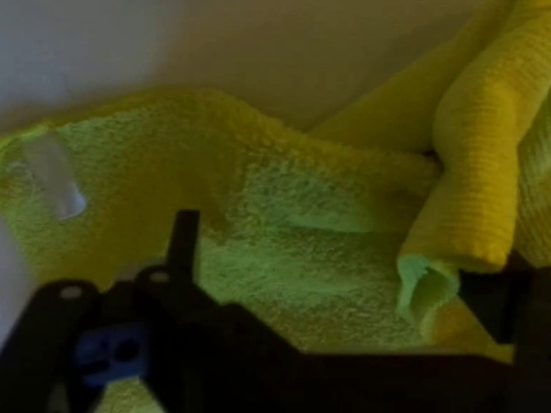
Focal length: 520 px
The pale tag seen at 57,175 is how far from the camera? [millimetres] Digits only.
230
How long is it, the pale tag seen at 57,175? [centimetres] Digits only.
3.9
